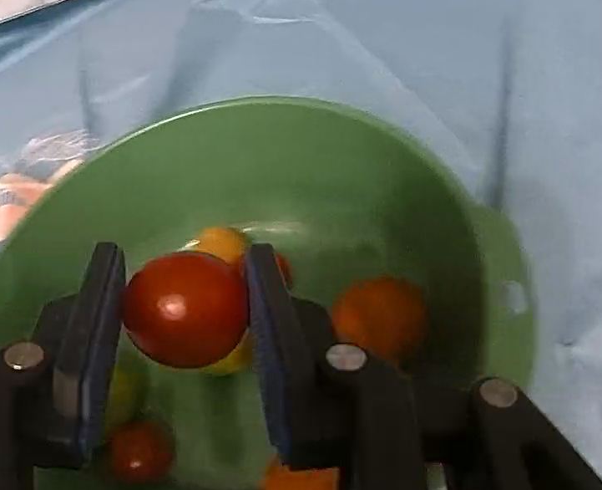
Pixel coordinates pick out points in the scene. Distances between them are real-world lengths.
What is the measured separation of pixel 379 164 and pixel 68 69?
333 mm

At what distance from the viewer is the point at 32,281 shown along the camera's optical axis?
0.710 ft

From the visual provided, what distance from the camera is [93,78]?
38.4cm

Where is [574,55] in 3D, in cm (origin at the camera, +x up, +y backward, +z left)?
(11.3, -29.9, -19.4)

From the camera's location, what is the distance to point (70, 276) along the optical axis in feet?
0.769

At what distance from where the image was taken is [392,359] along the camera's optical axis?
193 millimetres

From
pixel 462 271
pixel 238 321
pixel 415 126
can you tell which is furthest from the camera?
pixel 415 126

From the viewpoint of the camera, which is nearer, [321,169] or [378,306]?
[378,306]

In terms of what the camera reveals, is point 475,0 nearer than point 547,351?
No

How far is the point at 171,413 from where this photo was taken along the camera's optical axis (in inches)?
8.77

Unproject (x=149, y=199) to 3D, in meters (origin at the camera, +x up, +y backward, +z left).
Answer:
(0.022, -0.245, 0.074)

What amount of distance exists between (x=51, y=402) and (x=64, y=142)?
308 millimetres

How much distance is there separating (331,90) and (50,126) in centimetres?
22.4

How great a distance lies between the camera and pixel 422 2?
363mm

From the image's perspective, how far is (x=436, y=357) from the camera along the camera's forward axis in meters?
0.184

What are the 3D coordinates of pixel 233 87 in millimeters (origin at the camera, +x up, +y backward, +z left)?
(109, -344, 46)

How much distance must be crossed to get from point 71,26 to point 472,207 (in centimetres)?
47.3

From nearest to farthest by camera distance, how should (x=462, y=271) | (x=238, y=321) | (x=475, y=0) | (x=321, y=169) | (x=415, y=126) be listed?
1. (x=238, y=321)
2. (x=462, y=271)
3. (x=321, y=169)
4. (x=415, y=126)
5. (x=475, y=0)

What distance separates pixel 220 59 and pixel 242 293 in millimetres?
283

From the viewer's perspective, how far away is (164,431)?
8.35 inches

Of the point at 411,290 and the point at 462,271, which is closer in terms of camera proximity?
the point at 462,271

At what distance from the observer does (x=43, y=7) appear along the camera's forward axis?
17.39 inches

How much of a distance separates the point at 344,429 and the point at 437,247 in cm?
12.3
